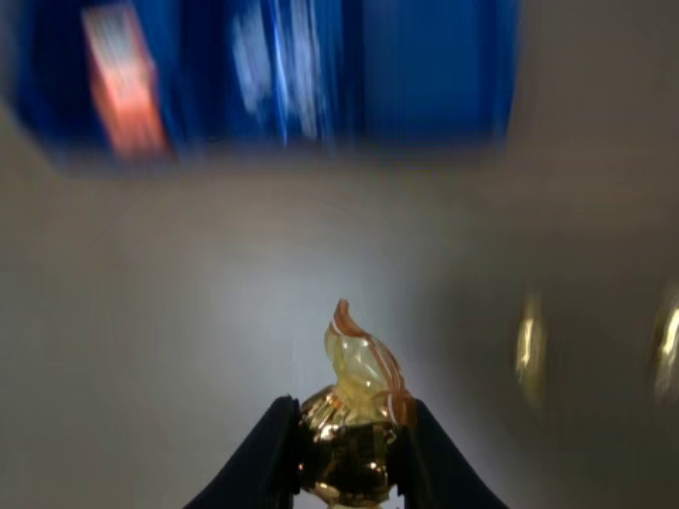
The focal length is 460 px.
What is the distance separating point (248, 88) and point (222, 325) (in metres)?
0.17

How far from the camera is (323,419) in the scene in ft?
0.28

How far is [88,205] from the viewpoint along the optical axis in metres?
0.36

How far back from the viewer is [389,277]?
12.43 inches

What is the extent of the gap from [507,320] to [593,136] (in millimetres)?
138

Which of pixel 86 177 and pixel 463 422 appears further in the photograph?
pixel 86 177

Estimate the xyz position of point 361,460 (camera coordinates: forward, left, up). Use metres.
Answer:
(0.080, -0.004, -0.036)

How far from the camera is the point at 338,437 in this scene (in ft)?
0.27

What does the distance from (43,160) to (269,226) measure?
0.19 meters

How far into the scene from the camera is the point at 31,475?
33.8 centimetres

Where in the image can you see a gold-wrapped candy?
(361, 371)

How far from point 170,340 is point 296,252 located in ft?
0.36

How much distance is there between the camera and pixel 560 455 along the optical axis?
0.28 metres

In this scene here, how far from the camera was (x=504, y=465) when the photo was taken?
0.945 feet

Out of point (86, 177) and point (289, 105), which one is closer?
point (289, 105)

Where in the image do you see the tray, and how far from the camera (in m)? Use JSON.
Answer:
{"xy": [432, 71], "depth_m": 0.327}

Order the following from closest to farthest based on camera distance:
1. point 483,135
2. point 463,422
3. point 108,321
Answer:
point 463,422 → point 483,135 → point 108,321

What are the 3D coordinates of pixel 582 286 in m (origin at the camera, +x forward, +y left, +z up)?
(0.295, -0.159, -0.021)

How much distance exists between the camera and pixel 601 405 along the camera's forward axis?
28.4 centimetres
